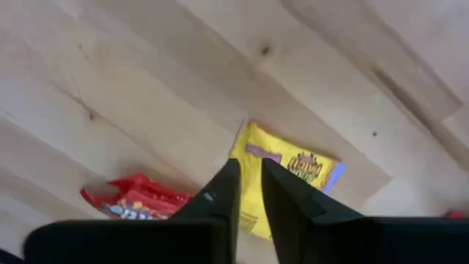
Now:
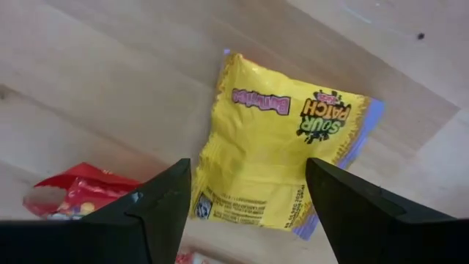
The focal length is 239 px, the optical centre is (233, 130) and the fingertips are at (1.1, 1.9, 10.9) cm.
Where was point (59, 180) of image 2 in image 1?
[121, 183]
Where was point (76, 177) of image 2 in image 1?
[134, 183]
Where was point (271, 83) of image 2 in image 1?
[271, 144]
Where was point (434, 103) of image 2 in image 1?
[378, 173]
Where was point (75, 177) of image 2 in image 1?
[133, 182]
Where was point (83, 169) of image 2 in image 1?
[140, 178]
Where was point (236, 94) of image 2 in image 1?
[248, 146]
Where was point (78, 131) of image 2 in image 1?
[138, 150]
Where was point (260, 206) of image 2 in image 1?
[253, 220]
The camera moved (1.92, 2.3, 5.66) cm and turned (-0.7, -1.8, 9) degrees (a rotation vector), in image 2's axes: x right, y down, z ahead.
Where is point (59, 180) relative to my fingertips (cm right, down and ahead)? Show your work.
In image 1: (121, 183)
Lens distortion: small
Corrected for the turn = (121, 183) rotated by (0.7, 1.8, -9) degrees = (140, 195)
Disparity in x = 140 - 59 = 81 px
Pixels from centre = 140 - 233 = -93 px
Depth = (focal length * move right - pixels from centre * move ahead) / disparity = (239 * 1.92 - (-93) * 5.66) / 81 = (458.88 - (-526.38)) / 81 = 985.26 / 81 = 12.2 cm
Right of the camera = (x - centre x) * depth / focal length = (59 - 233) * 12.2 / 239 = -8.9 cm
Down from the camera = (y - centre y) * depth / focal length = (180 - 130) * 12.2 / 239 = 2.6 cm
Offset = (right, down, depth) - fingertips = (-8.9, 2.6, 12.2) - (1.1, 1.9, 10.9) = (-10.0, 0.7, 1.3) cm
Between the fingers? no
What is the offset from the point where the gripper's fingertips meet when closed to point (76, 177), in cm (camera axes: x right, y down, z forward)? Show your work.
In image 1: (134, 183)
Lens distortion: small
Corrected for the turn = (134, 183) rotated by (0.7, 1.8, -9) degrees = (152, 193)
Disparity in x = 152 - 76 = 76 px
Pixels from centre = 152 - 233 = -81 px
Depth = (focal length * move right - pixels from centre * move ahead) / disparity = (239 * 1.92 - (-81) * 5.66) / 76 = (458.88 - (-458.46)) / 76 = 917.34 / 76 = 12.1 cm
Right of the camera: about -8.1 cm
Down from the camera: about 2.4 cm
Offset = (right, down, depth) - fingertips = (-8.1, 2.4, 12.1) - (1.1, 1.9, 10.9) = (-9.2, 0.5, 1.2) cm
Between the fingers? no
